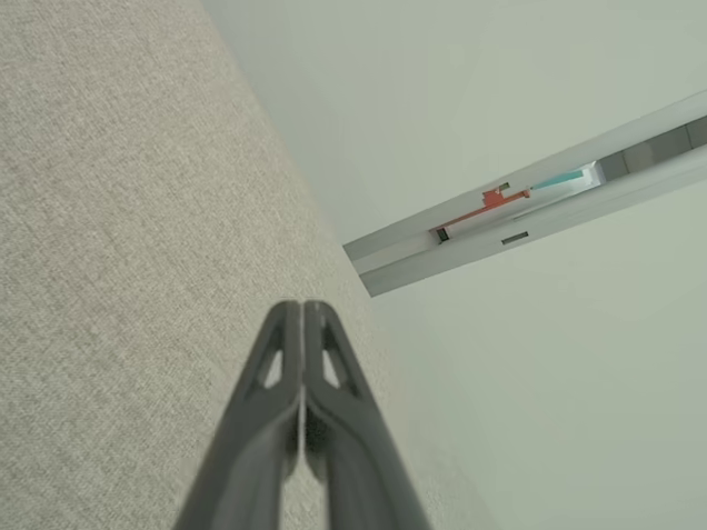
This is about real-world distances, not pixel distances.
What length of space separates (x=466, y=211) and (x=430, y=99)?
15.7 cm

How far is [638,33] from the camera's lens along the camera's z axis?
62.4cm

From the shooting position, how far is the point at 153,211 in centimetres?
23.7

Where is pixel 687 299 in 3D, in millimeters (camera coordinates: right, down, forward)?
(445, 47, 774)

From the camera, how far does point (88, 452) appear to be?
166mm

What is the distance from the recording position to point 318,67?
0.675 meters

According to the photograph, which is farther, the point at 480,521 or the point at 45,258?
the point at 480,521

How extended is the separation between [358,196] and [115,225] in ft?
1.837

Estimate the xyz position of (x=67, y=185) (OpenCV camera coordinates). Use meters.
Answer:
(-0.109, -0.031, 0.197)

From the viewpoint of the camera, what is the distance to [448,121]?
69.3 cm

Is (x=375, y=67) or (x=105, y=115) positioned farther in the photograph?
(x=375, y=67)

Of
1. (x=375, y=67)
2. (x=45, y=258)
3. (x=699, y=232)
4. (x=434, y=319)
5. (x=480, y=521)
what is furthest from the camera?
(x=434, y=319)

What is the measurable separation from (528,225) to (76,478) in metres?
0.677

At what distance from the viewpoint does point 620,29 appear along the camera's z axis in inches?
24.60

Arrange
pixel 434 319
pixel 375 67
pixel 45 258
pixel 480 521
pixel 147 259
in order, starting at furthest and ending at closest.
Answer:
pixel 434 319, pixel 375 67, pixel 480 521, pixel 147 259, pixel 45 258

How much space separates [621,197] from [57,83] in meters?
0.679

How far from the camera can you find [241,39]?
0.668 meters

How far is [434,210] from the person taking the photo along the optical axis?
75.1 cm

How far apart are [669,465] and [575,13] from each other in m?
0.715

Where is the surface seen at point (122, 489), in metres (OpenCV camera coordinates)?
(-0.078, 0.077, 0.173)

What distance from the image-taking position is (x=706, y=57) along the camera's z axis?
2.068ft

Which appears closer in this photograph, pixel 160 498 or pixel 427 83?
pixel 160 498

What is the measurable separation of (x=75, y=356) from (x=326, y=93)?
0.577 meters
